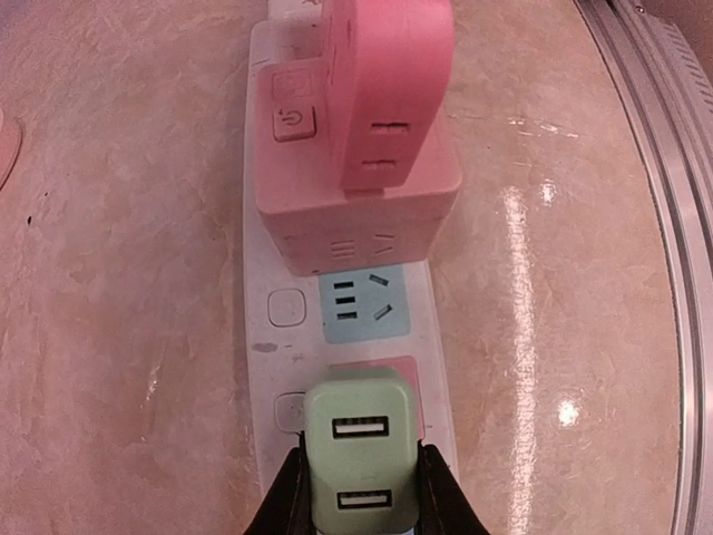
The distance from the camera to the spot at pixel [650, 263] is 18 centimetres.
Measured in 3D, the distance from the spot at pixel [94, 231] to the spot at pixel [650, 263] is 33 centimetres.
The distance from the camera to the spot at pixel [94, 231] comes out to 21 centimetres.
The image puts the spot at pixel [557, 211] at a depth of 20 centimetres.
